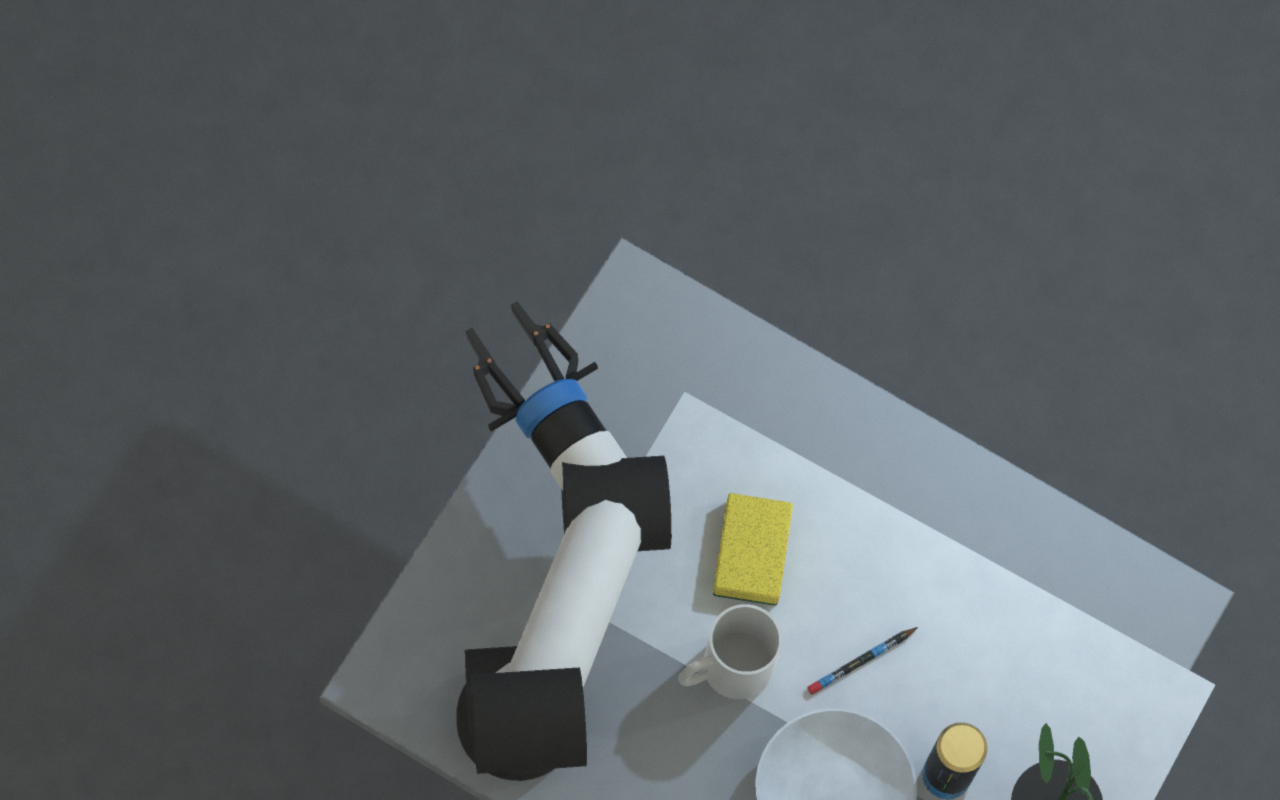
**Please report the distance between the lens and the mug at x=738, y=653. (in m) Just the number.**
4.05

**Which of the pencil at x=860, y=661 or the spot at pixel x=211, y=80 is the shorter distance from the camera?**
pencil at x=860, y=661

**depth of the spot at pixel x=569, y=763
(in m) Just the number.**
3.70

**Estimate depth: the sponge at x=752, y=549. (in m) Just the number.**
4.06

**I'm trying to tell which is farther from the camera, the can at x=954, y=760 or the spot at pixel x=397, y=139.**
spot at pixel x=397, y=139

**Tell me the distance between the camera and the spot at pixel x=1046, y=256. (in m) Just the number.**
4.94

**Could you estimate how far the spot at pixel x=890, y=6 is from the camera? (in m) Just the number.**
5.04

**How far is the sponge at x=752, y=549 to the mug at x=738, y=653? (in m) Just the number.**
0.11

